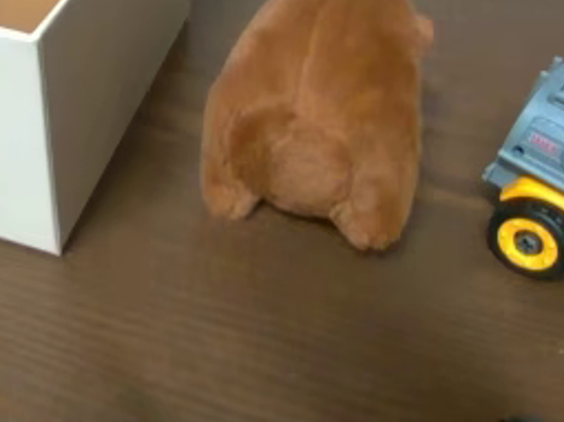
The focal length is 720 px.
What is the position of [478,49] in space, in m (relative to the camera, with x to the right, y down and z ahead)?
(0.104, -0.088, 0.416)

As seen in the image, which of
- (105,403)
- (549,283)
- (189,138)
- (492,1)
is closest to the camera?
(105,403)

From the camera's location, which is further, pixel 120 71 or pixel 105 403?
pixel 120 71

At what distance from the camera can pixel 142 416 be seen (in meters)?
0.238

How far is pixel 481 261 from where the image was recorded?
31.1 cm

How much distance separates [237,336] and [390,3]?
0.441ft

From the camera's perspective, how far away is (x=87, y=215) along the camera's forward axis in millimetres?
291

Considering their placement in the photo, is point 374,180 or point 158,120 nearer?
point 374,180

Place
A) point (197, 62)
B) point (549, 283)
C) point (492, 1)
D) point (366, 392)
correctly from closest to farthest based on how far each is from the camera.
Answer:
point (366, 392), point (549, 283), point (197, 62), point (492, 1)

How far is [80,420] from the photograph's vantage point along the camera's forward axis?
0.232m

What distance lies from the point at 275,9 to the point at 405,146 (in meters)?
0.070

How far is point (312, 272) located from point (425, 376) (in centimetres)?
5.6

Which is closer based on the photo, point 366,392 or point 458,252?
point 366,392

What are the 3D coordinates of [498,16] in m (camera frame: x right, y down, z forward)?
(0.121, -0.113, 0.442)

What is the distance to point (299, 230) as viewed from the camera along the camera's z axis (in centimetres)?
30.5

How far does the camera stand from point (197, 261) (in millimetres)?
285

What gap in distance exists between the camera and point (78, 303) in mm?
262

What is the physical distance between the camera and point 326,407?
0.254 metres

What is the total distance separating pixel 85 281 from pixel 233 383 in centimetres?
6.9

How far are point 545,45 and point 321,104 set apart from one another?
0.729 ft

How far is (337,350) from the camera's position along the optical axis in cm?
27.0

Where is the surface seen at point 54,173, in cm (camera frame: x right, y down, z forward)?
(-7.9, -1.3, 24.0)

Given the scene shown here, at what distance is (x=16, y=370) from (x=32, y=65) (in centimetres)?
10.8
